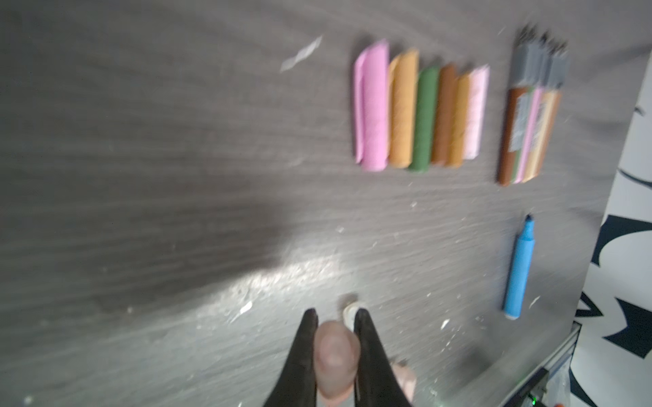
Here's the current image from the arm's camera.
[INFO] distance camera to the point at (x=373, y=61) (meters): 0.112
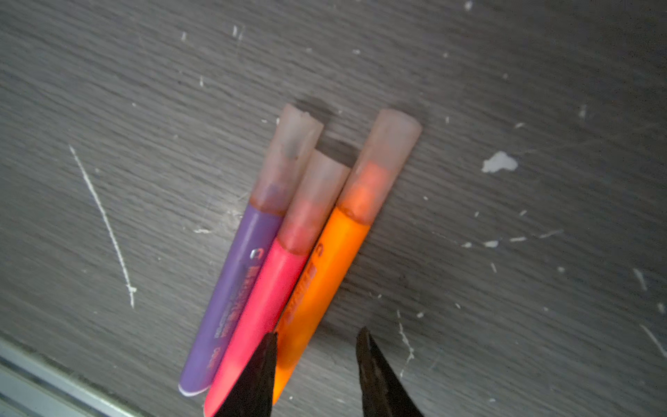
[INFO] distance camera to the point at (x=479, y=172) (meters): 0.085
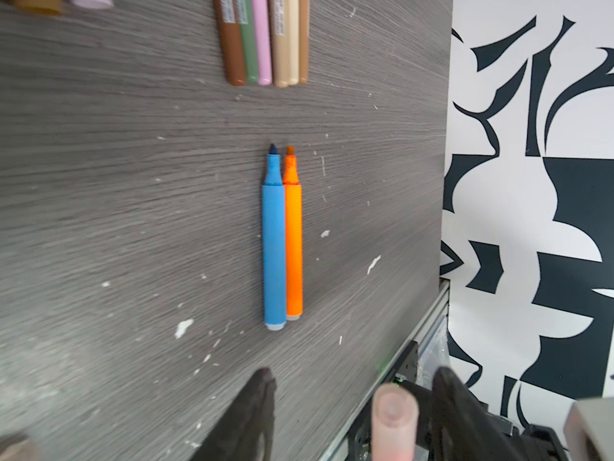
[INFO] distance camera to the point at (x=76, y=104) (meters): 0.144
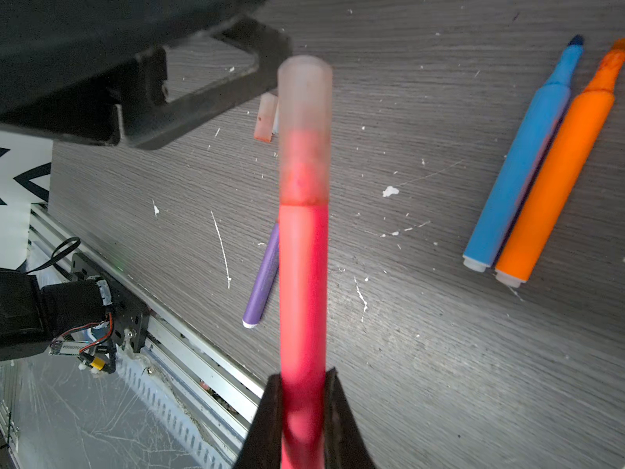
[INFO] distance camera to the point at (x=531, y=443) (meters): 0.157
